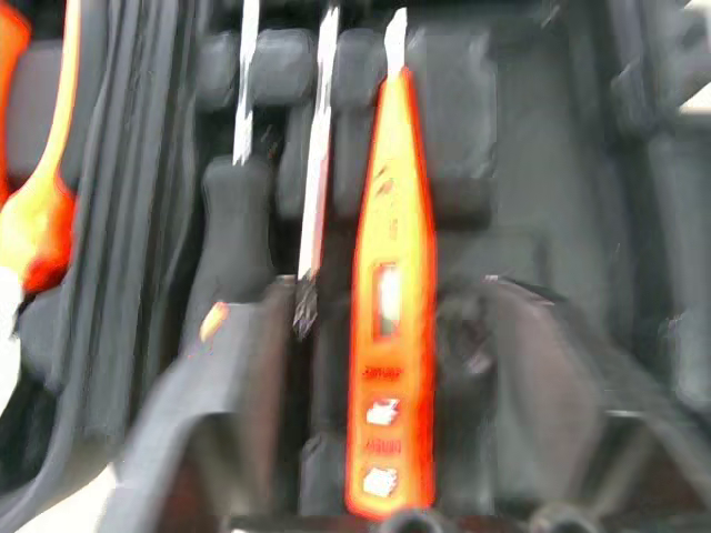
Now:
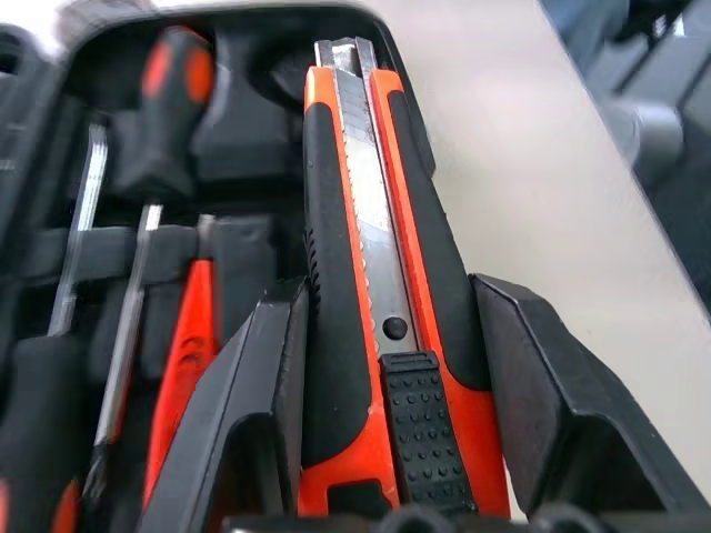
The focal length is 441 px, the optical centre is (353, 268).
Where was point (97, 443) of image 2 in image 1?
[301, 277]
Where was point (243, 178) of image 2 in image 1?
out of view
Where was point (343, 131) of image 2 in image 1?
out of view
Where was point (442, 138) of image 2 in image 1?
out of view
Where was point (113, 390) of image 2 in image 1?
[309, 222]
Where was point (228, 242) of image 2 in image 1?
[431, 60]
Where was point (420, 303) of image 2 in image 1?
out of view
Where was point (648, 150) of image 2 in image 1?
out of view
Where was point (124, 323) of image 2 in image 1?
[314, 151]
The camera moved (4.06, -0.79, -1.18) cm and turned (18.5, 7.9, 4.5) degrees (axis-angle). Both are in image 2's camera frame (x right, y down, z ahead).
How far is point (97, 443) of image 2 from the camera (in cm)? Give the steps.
In image 1: (301, 277)
Lens distortion: small
Corrected for the turn = (301, 277) rotated by (-18.5, -7.9, -4.5) degrees = (239, 435)
Shift in x = 239 - 97 = 142 px
Pixels from centre = 239 - 353 = -114 px
Depth = (focal length * move right - pixels from centre * move ahead) / shift = (441 * 4.06 - (-114) * (-1.18)) / 142 = (1790.46 - 134.52) / 142 = 1655.94 / 142 = 11.7 cm
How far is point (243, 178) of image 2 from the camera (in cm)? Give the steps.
In image 1: out of view, so can't triangulate
Depth by eye ~ 16.0 cm
